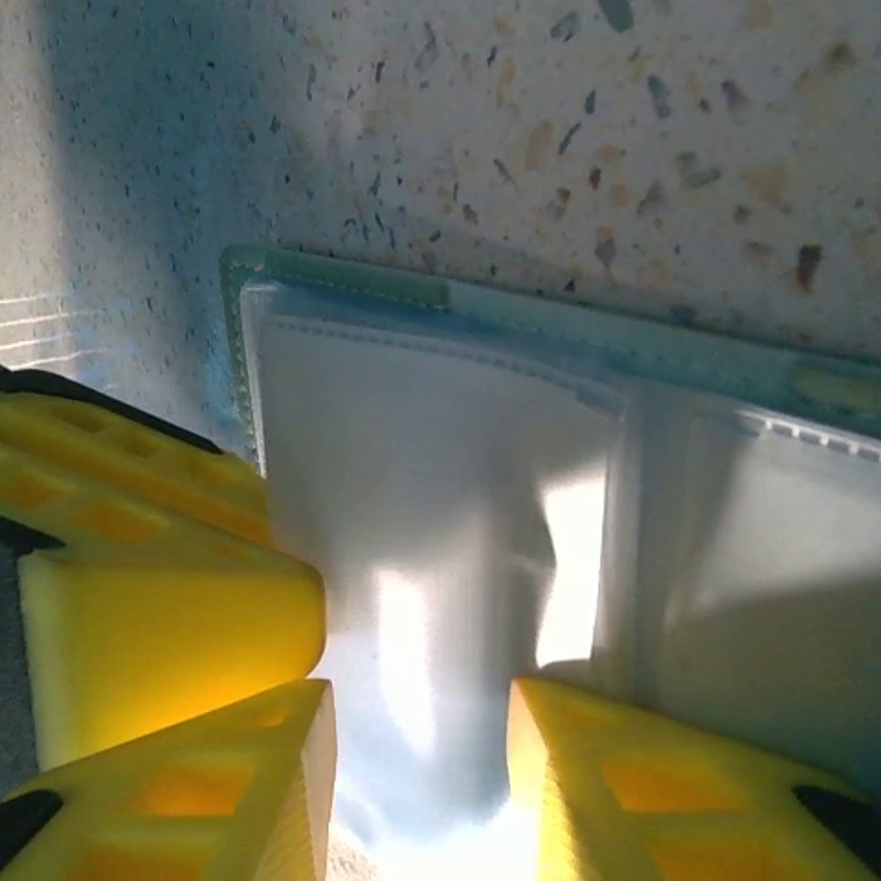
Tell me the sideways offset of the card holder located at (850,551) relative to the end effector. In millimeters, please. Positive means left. -35
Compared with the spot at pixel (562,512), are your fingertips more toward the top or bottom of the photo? bottom
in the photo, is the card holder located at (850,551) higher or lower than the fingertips higher
